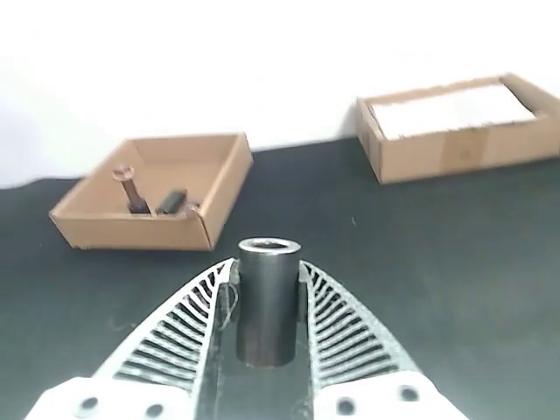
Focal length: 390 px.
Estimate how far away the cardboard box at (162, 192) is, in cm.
38.5
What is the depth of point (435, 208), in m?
0.364
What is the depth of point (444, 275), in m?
0.301
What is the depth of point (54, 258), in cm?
37.8
